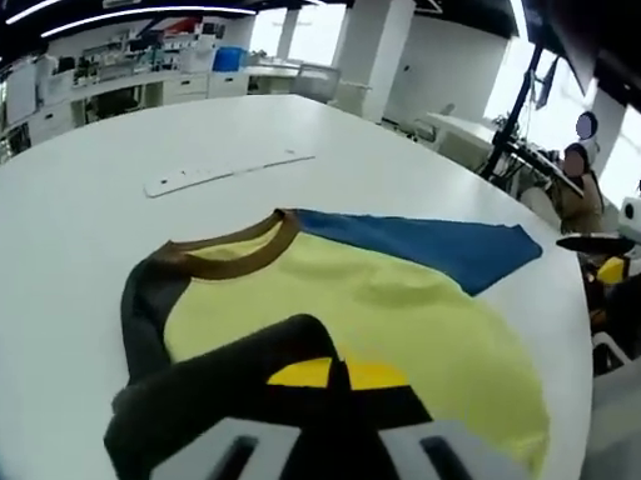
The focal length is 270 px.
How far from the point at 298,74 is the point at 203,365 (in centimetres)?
280.1

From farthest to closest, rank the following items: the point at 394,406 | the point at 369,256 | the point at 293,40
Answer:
the point at 293,40 → the point at 369,256 → the point at 394,406

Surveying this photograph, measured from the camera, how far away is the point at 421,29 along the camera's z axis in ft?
11.786

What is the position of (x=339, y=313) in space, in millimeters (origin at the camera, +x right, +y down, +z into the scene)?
(15, 58, 202)

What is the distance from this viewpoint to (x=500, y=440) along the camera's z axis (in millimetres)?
97

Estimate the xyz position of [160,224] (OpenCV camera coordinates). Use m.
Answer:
(-0.174, -0.018, 0.250)

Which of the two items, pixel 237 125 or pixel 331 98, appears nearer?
pixel 237 125

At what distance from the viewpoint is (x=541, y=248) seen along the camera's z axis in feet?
1.230

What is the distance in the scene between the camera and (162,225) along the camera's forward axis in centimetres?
25.0

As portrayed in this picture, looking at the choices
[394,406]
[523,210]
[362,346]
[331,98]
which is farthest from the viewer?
[331,98]

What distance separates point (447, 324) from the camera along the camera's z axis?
17.7cm

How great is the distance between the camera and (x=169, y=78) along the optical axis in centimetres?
152.8

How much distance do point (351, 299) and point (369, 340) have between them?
0.042 metres

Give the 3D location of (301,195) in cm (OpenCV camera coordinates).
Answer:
(-2.6, -5.9, 34.6)

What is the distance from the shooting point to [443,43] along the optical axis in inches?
136.43

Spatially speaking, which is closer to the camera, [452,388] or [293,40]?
[452,388]

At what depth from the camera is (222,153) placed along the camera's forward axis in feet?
1.357

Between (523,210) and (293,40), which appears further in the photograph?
(293,40)

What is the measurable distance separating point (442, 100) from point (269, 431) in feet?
17.062

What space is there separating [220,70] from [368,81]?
2.501 m

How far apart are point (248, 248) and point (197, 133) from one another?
1.284 feet

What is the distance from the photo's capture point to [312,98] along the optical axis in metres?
2.385

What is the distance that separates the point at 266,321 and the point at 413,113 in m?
5.245
